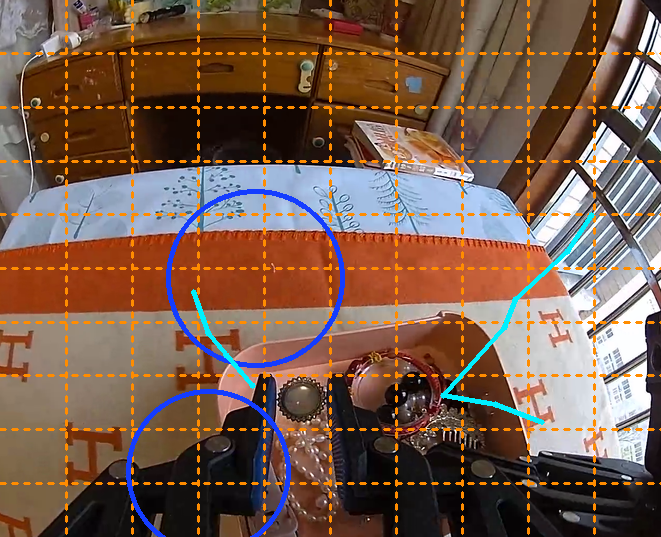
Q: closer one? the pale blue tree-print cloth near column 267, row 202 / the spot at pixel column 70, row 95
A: pale blue tree-print cloth near column 267, row 202
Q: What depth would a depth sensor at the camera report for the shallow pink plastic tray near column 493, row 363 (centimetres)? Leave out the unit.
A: 18.9
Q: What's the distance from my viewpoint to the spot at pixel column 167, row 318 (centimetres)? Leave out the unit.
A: 20.5
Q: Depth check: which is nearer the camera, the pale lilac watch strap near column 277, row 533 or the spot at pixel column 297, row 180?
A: pale lilac watch strap near column 277, row 533
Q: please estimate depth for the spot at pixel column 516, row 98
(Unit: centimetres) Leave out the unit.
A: 66.1
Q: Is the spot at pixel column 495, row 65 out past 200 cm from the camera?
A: No.
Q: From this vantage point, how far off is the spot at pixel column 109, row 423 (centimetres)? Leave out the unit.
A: 14.9
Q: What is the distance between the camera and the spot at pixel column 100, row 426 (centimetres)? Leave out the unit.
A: 14.6
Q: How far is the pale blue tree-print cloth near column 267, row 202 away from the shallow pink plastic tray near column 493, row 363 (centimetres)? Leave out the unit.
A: 24.1
